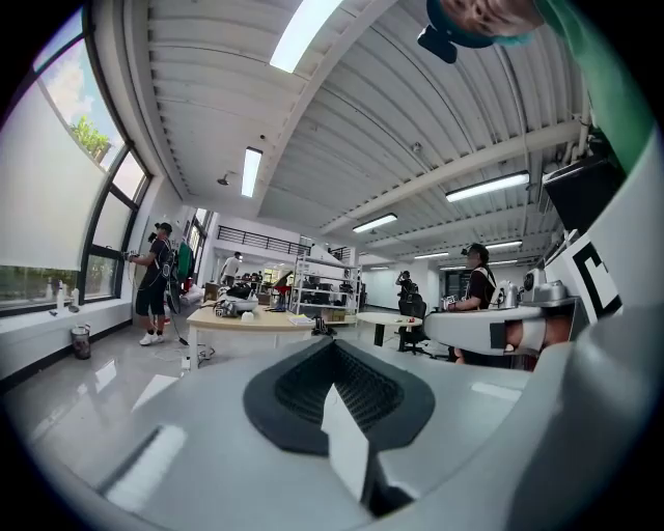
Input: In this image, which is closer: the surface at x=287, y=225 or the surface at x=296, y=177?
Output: surface at x=296, y=177
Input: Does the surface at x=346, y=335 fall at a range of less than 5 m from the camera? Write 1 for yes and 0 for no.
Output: 1
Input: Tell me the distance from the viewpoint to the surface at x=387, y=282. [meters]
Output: 4.72
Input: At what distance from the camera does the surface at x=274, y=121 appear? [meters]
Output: 1.38
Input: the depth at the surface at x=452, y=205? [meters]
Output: 2.49
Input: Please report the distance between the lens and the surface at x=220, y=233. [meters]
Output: 4.63
